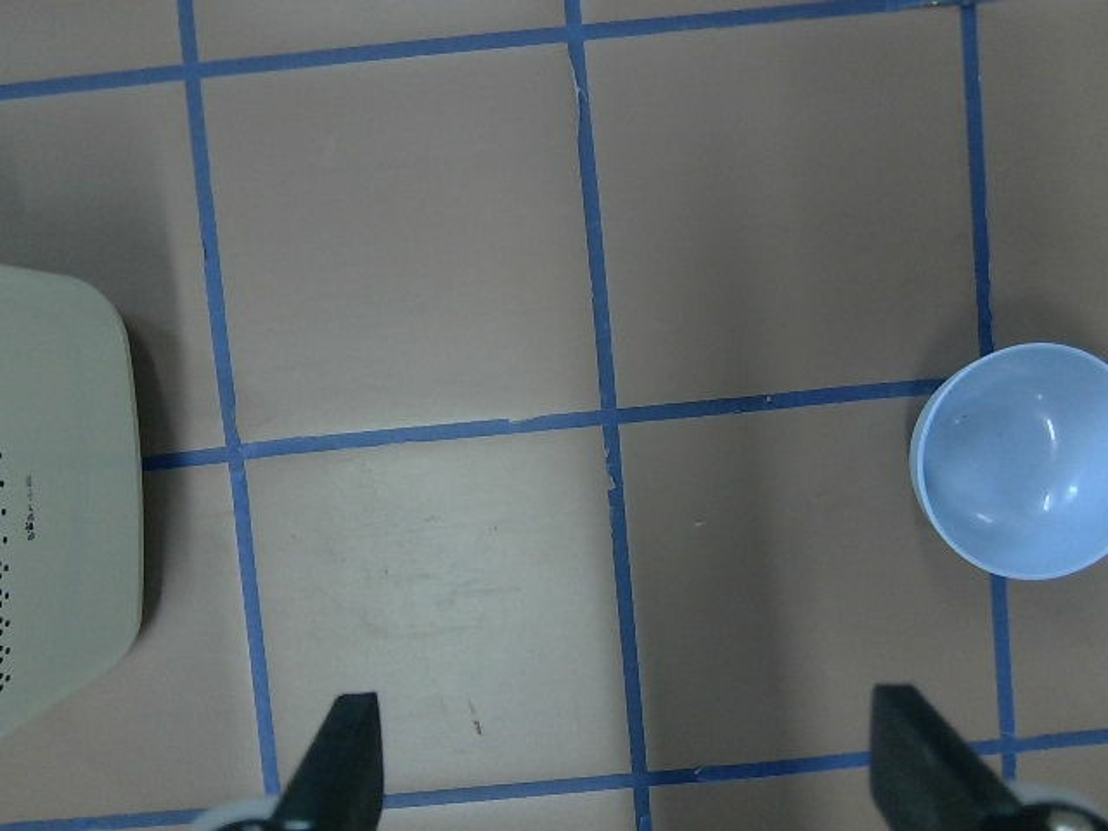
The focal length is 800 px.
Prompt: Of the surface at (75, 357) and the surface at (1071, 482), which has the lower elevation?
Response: surface at (1071, 482)

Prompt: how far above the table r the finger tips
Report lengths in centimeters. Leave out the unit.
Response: 35.1

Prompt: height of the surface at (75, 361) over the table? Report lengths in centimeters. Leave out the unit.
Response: 6.9

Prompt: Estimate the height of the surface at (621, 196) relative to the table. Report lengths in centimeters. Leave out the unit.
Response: 0.0

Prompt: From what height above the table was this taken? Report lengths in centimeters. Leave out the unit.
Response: 50.7

